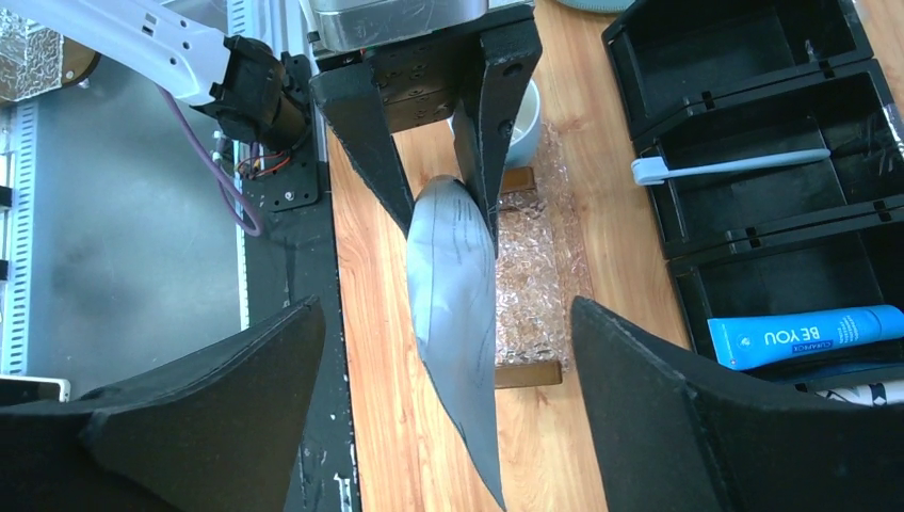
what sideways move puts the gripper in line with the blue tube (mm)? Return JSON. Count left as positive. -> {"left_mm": -264}
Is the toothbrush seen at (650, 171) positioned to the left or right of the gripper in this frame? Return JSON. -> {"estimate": "right"}
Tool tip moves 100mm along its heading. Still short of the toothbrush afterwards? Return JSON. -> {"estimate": true}
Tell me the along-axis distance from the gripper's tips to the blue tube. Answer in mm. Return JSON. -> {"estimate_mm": 105}
